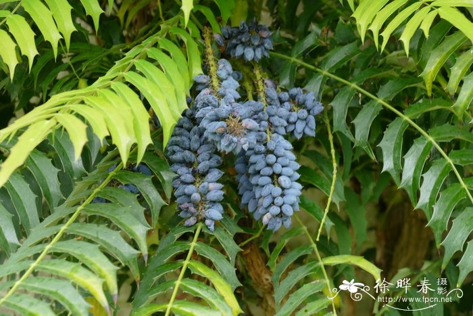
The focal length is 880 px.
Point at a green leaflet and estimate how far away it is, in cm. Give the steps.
Location: (136, 116)
Edge pixels: (123, 83), (144, 153)
Span in pixels = sqrt((144 - 123)^2 + (153 - 83)^2) = 73 px
Actual span: about 6.6 cm
Distance = focal length * actual span / span in pixels = 880 * 6.6 / 73 = 79.6 cm
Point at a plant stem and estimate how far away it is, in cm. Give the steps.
Location: (333, 174)
Edge pixels: (318, 239), (326, 112)
Span in pixels = sqrt((326 - 318)^2 + (239 - 112)^2) = 127 px
Actual span: about 14.1 cm
Distance = focal length * actual span / span in pixels = 880 * 14.1 / 127 = 97.7 cm
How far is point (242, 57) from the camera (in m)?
0.953
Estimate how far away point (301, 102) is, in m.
0.942
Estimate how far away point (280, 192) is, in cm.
85.2
